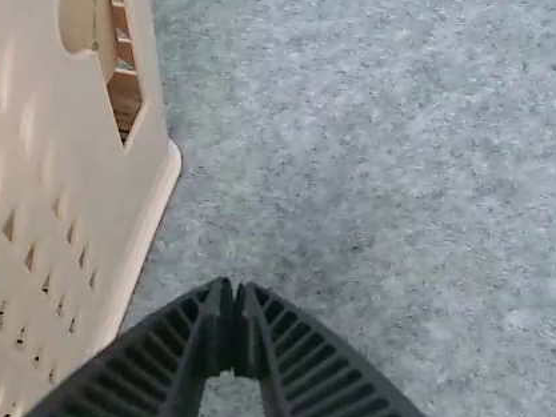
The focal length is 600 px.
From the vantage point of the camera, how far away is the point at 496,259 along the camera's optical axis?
24.3 centimetres

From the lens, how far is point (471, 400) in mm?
213

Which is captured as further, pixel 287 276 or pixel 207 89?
pixel 207 89

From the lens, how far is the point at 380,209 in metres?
0.253

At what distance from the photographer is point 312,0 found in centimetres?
32.0

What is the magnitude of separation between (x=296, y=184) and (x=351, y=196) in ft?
0.078

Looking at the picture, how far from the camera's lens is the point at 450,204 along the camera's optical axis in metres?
0.256

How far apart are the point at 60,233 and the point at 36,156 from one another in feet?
0.099

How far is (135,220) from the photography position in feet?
0.743

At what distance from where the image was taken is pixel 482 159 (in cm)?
26.9

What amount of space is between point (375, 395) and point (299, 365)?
0.014 m

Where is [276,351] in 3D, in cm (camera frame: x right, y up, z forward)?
(0.0, -2.6, 11.0)

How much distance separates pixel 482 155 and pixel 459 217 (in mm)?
36

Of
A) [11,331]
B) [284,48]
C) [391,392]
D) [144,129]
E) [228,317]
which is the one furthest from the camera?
[284,48]

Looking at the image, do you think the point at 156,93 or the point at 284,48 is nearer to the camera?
the point at 156,93

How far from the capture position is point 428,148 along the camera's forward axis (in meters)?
0.271

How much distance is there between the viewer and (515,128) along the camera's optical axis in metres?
0.278

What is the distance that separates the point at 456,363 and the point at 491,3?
0.660ft

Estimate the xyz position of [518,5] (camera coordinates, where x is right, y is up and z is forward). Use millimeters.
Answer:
(128, 108, 321)

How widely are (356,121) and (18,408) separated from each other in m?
0.181

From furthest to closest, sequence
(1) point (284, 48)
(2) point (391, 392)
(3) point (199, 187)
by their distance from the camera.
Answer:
(1) point (284, 48) > (3) point (199, 187) > (2) point (391, 392)

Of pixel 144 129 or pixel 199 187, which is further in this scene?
pixel 199 187

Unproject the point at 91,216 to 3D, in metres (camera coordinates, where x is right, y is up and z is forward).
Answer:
(-0.056, -0.002, 0.182)
